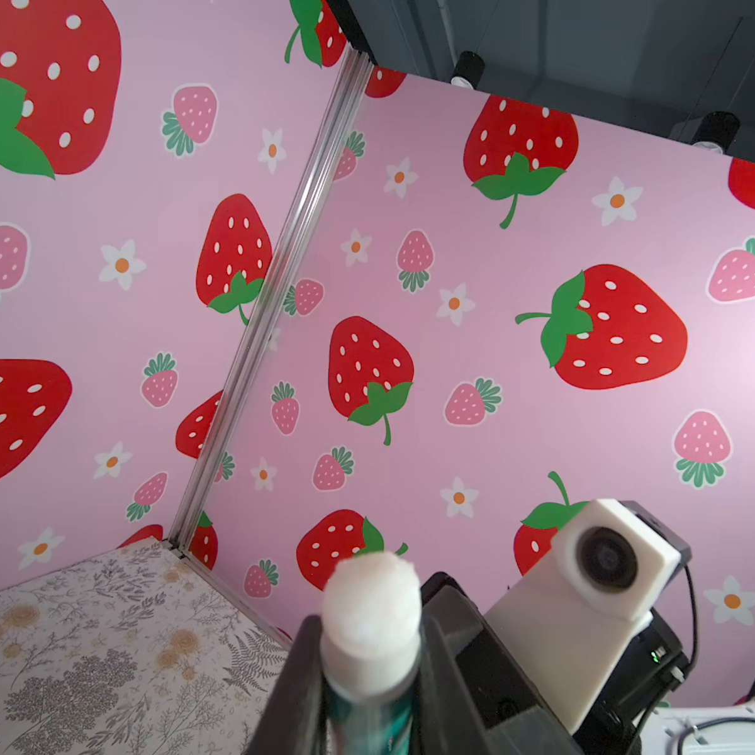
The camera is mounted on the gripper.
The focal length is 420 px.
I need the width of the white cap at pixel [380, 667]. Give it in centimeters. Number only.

1.6

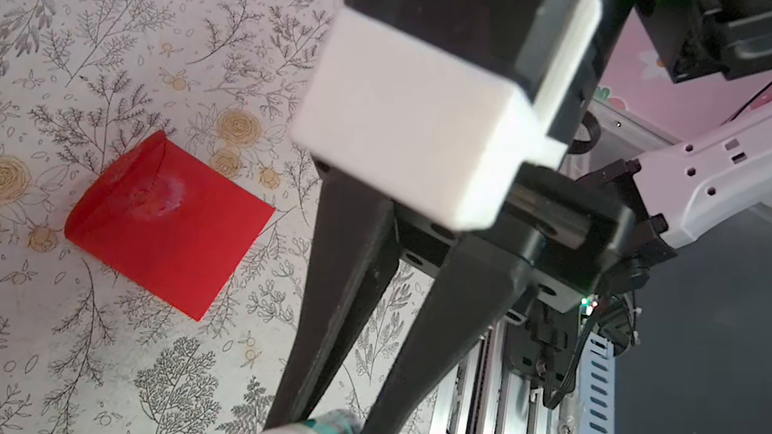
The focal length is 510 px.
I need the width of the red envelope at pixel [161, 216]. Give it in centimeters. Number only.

12.3

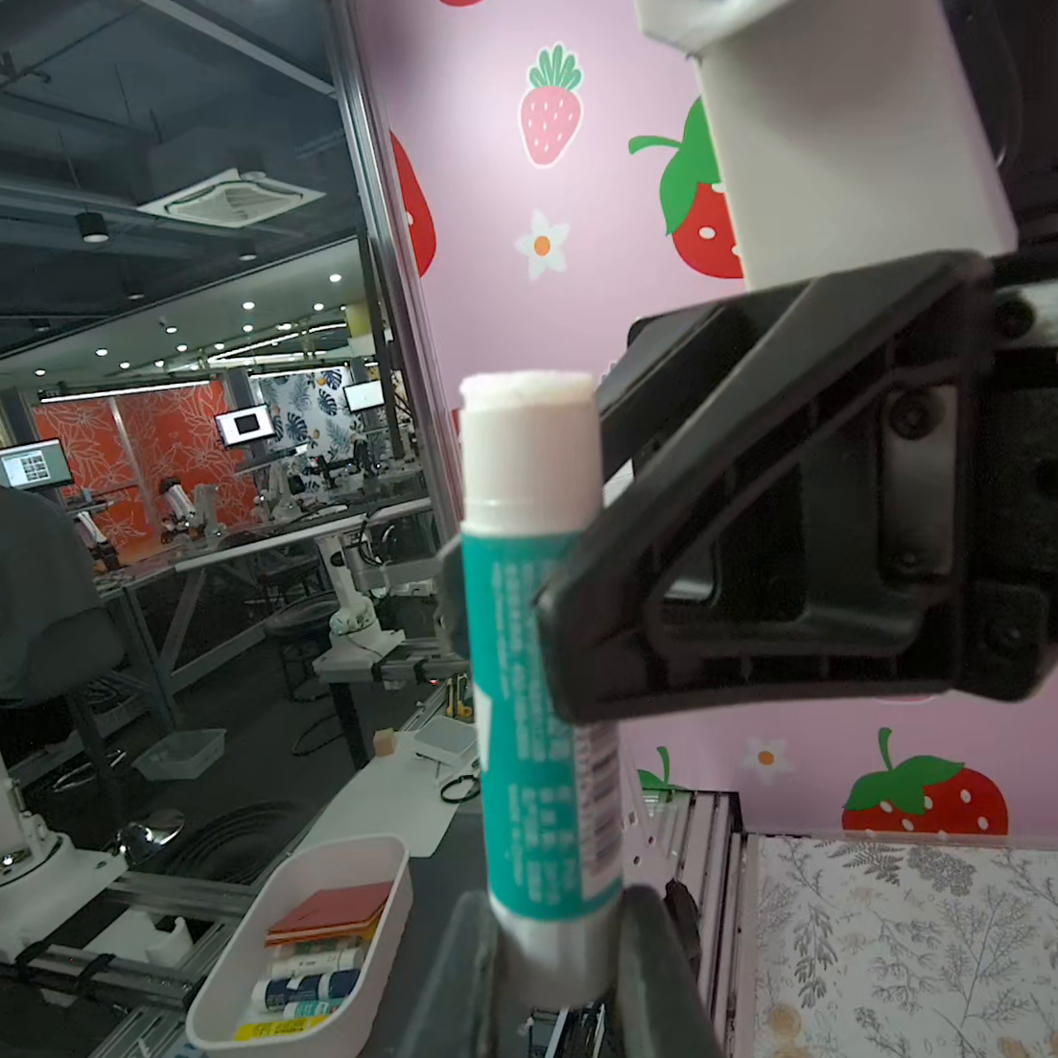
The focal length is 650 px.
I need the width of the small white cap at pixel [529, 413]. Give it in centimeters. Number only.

1.7

